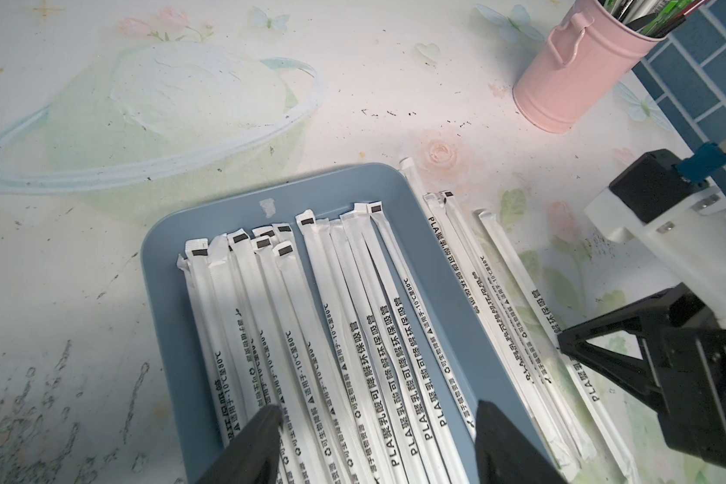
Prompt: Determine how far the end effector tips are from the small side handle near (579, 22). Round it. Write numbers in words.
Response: fifteen inches

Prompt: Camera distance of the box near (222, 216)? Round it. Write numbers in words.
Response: eight inches

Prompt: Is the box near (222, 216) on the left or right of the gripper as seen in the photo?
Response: left

